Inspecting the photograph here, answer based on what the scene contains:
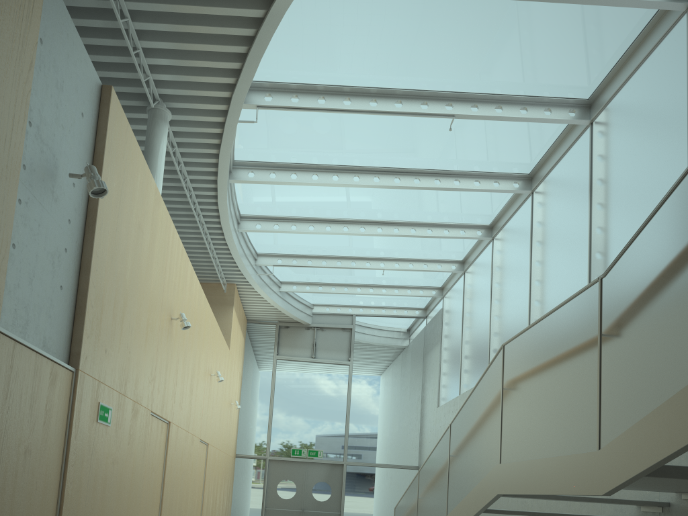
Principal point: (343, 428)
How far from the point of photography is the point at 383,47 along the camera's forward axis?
5897mm

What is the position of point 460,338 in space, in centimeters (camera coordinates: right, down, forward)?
(242, -188, 1187)

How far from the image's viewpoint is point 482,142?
763cm

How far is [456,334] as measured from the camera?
12.2 m

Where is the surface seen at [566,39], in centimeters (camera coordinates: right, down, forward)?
(227, -397, 582)

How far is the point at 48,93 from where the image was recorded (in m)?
3.28

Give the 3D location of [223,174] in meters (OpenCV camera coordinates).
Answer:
(-1.56, -3.29, 7.38)

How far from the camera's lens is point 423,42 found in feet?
19.2

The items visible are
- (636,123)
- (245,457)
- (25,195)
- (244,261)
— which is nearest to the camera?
(25,195)

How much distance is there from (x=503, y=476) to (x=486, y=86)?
473cm

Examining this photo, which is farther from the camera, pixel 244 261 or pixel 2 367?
pixel 244 261

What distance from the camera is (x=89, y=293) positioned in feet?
12.8

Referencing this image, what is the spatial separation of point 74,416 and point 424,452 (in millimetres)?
11095

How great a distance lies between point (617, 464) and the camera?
295cm

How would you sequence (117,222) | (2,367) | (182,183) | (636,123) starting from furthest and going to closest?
1. (182,183)
2. (636,123)
3. (117,222)
4. (2,367)

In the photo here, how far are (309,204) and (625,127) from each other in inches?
192

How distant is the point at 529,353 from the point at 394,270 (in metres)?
8.07

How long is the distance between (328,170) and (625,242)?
170 inches

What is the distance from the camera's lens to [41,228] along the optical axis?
3311 mm

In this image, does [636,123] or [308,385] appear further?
[308,385]

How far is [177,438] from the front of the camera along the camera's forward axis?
7.14m

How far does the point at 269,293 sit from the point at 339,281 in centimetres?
170

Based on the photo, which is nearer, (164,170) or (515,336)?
(515,336)
